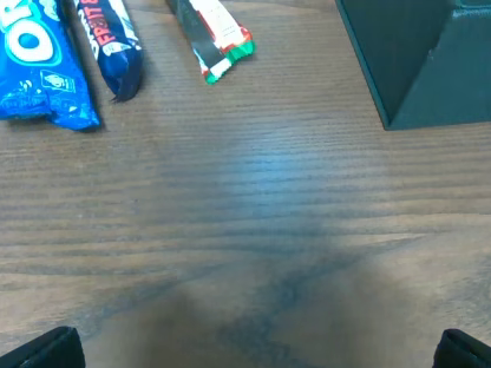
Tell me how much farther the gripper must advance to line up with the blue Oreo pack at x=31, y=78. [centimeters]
~13.4 cm.
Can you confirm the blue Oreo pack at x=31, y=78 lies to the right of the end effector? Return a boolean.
False
